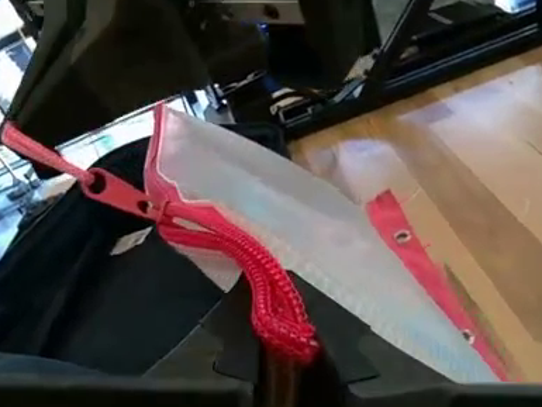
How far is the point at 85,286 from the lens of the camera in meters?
0.47

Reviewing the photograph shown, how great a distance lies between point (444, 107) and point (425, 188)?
0.15 m

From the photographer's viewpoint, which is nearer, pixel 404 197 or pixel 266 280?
pixel 266 280

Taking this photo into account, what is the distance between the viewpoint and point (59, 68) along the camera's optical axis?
0.546 feet

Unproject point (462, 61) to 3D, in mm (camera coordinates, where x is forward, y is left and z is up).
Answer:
(566, -226, 169)

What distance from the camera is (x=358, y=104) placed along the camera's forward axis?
578mm

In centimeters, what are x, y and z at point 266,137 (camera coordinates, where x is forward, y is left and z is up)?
(55.4, 0.7, 8.0)

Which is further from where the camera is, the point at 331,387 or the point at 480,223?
the point at 480,223

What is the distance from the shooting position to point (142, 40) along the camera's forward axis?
6.80 inches

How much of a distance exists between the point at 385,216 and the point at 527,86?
241 mm

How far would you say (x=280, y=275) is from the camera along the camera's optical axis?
0.09m

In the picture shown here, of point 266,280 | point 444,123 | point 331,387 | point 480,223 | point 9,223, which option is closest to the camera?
point 331,387

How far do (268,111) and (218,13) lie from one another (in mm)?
419

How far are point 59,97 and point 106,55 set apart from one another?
2.4 centimetres

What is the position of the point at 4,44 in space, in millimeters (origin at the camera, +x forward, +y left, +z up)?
(2630, 1620, 970)

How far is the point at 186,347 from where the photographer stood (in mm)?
65

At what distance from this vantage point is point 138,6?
0.543 ft

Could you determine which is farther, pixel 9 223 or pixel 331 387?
pixel 9 223

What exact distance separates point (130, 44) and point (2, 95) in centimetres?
318.1

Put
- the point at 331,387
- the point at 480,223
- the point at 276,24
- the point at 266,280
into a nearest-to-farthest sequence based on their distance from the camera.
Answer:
the point at 331,387 < the point at 266,280 < the point at 276,24 < the point at 480,223

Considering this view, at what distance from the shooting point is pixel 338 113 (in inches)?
22.84

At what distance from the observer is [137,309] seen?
412 mm

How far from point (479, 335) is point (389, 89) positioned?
35.7 centimetres
